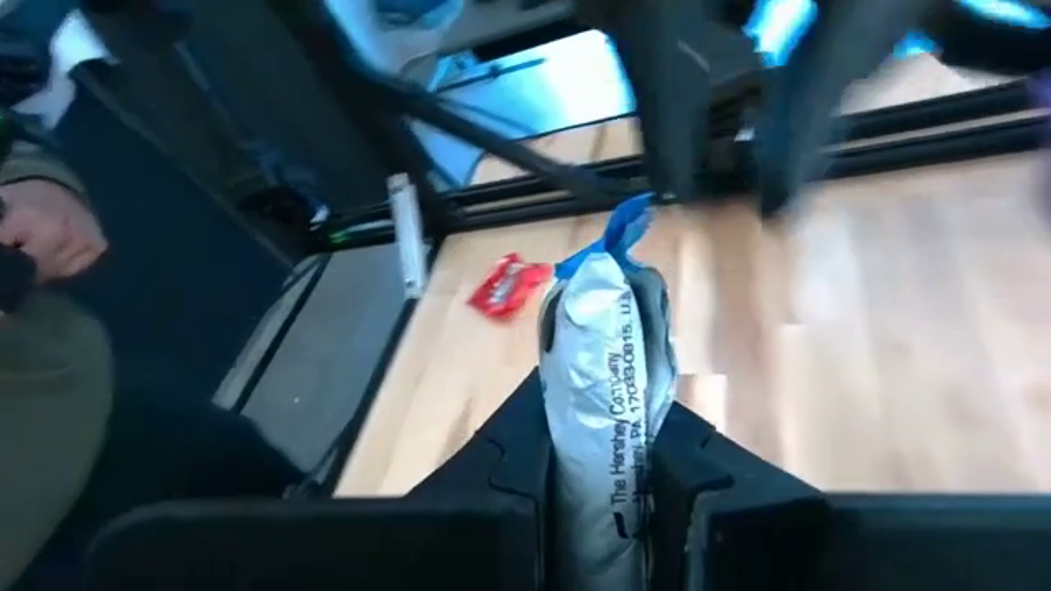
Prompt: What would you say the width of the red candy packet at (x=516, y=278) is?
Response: 7.5 cm

